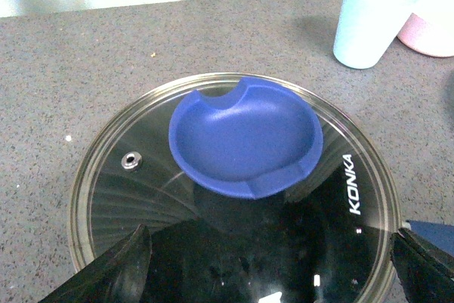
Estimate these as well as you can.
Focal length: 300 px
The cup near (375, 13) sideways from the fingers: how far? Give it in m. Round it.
right 0.12
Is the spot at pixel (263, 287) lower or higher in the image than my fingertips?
Lower
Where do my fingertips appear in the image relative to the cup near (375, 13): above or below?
Below
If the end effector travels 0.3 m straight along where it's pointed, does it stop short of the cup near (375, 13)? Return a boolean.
False
